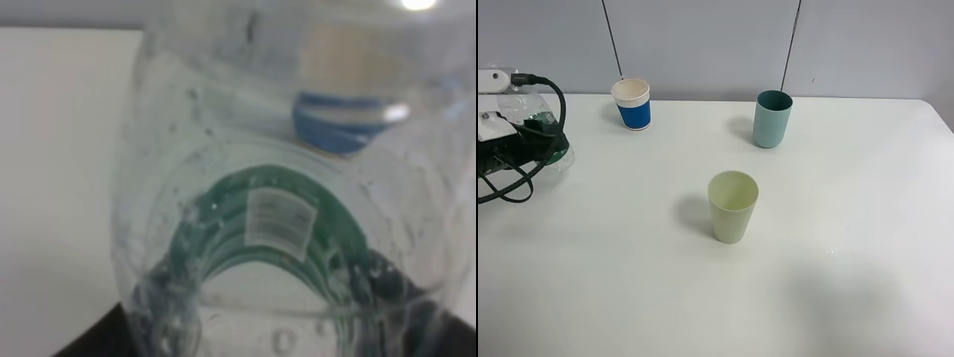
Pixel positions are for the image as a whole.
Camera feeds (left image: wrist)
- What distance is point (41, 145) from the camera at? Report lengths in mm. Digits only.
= 288
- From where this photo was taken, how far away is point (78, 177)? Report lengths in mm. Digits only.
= 274
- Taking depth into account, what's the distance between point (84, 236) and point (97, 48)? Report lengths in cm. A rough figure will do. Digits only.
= 18
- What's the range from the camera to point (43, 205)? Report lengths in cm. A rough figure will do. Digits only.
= 26
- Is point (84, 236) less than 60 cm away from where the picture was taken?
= yes
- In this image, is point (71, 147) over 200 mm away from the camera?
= yes
